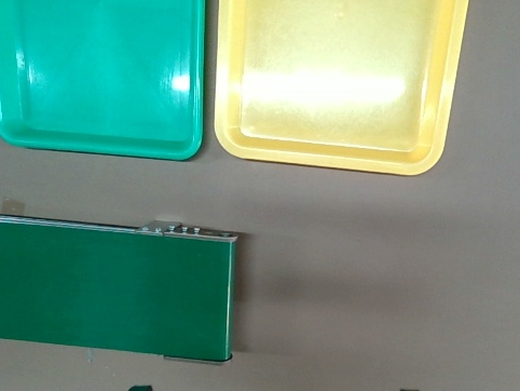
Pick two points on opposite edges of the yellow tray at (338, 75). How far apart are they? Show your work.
Real span ≈ 26.6 cm
Edge pixels: (217, 71), (453, 81)
Span in the image = sqrt((453 - 217)^2 + (81 - 71)^2) = 236 px
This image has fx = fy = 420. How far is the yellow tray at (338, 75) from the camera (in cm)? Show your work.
Distance = focal length * real span / span in the image = 420 * 26.6 / 236 = 47.3 cm
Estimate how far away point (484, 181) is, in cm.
51.1
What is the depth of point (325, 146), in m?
0.507
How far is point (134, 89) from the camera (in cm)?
50.2
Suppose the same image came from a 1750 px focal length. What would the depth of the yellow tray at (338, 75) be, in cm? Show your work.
Distance = focal length * real span / span in the image = 1750 * 26.6 / 236 = 197.2 cm
